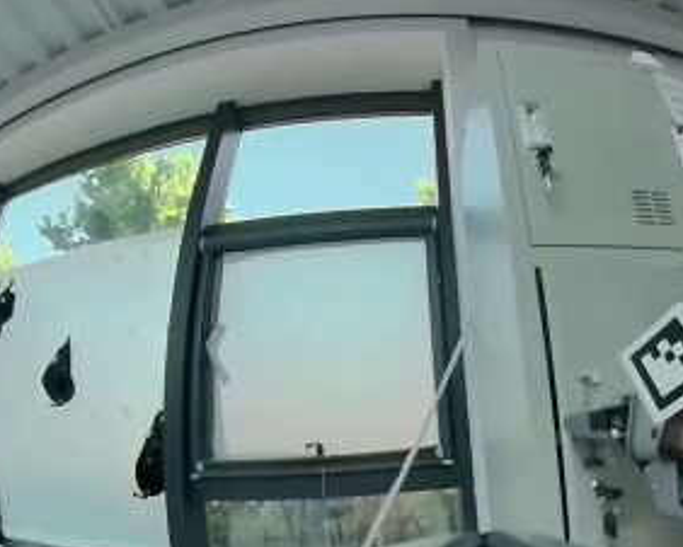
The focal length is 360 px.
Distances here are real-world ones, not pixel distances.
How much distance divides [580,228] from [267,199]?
132.0cm

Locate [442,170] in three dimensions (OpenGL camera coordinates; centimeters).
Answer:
(34.7, 38.7, -132.7)

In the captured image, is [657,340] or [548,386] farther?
[548,386]

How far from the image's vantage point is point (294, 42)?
143.2cm

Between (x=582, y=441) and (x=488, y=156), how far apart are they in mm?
458

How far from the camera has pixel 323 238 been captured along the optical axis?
135.4 centimetres

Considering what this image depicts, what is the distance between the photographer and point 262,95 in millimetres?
1690

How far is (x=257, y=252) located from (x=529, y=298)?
45.59 inches

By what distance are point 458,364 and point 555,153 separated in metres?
0.726

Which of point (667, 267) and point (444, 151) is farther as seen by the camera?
point (444, 151)

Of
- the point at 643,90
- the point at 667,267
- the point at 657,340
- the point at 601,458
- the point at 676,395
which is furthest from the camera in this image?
the point at 643,90

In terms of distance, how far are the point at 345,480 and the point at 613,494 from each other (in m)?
0.861

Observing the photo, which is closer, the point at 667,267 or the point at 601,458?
the point at 601,458

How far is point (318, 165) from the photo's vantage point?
1594mm

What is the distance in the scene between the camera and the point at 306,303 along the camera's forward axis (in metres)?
1.298

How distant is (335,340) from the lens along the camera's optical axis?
122.0 cm

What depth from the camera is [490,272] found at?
0.561 m

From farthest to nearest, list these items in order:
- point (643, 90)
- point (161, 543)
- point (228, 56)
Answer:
point (228, 56) > point (161, 543) > point (643, 90)

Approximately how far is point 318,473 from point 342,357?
0.371 metres

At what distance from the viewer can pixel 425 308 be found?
119.1 cm

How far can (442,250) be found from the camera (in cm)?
120.1

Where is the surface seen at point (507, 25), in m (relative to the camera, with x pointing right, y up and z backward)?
(0.584, 1.063, -1.327)

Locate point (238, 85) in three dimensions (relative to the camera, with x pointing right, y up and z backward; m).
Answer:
(-0.471, 0.804, -1.638)
